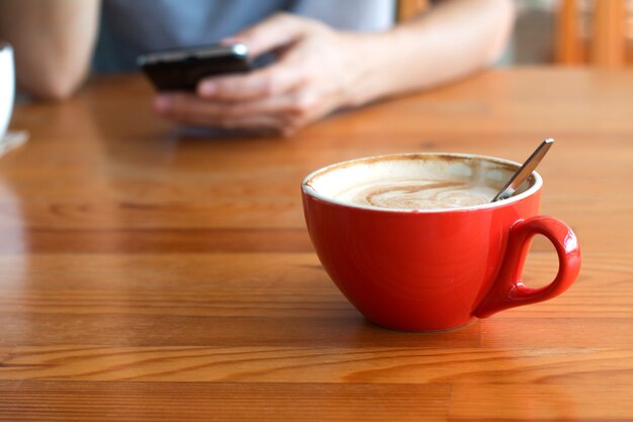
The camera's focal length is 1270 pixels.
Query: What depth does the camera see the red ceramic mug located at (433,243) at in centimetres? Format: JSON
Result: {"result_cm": 58.7}
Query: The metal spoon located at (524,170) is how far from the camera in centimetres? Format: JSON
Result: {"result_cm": 61.3}
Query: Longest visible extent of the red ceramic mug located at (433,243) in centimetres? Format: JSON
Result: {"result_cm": 12.8}
